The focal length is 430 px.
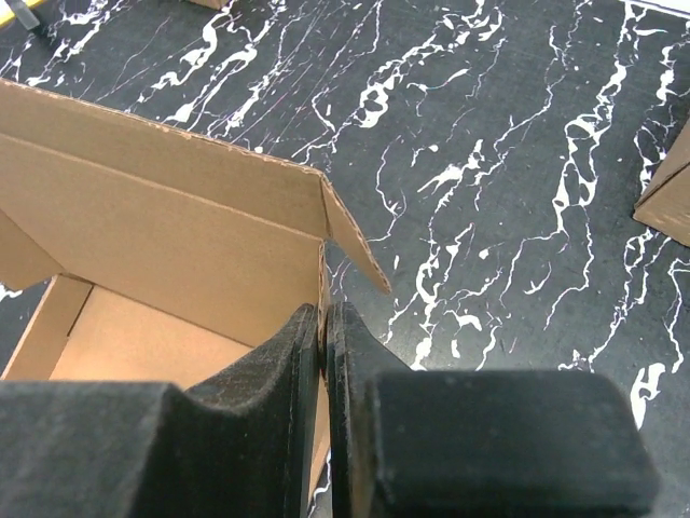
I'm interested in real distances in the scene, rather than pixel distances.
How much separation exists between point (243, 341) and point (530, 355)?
180 millimetres

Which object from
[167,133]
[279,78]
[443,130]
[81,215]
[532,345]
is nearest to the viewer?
[167,133]

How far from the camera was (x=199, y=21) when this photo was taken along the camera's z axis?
0.391m

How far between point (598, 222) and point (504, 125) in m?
0.099

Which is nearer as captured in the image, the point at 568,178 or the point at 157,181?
the point at 157,181

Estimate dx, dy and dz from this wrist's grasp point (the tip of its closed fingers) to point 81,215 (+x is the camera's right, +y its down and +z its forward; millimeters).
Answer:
(-109, -38, 36)

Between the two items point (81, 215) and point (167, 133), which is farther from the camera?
point (81, 215)

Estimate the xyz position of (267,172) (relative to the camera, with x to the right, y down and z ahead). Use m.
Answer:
(-0.022, -0.025, 0.118)

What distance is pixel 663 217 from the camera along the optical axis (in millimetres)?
270

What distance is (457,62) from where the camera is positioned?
1.129 feet

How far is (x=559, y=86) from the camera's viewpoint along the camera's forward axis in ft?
1.070

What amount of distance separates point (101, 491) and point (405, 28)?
0.404 m

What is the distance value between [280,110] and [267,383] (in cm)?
31.0

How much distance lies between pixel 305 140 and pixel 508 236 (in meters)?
0.169

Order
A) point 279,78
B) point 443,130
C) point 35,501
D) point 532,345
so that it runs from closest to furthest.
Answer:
point 35,501 < point 532,345 < point 443,130 < point 279,78

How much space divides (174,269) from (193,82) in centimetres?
23.5

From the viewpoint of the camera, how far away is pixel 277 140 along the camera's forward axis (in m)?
0.337

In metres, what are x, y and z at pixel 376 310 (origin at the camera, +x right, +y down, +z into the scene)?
(0.021, 0.031, 0.283)

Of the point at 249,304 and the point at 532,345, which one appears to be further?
the point at 532,345

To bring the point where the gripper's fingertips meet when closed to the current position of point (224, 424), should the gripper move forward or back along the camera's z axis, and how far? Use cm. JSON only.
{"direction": "back", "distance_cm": 10.4}

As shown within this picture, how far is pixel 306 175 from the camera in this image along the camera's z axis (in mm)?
114

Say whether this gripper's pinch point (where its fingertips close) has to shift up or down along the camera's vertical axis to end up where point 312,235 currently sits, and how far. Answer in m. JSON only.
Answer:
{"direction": "up", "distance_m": 0.026}

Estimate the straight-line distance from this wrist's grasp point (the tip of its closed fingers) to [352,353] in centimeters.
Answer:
5.6

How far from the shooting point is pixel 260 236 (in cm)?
15.0

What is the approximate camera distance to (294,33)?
373 mm

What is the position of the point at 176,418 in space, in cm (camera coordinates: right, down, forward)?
(-1.6, 1.4, 3.9)

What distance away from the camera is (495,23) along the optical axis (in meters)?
0.354
